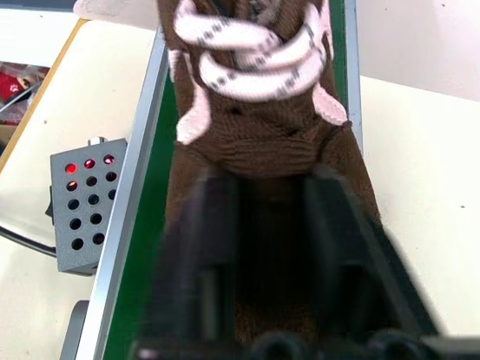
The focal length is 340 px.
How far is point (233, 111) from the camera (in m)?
0.081
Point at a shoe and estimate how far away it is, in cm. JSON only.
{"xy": [244, 9], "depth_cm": 7.6}
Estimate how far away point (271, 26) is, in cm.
7.8
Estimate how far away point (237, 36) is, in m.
0.074
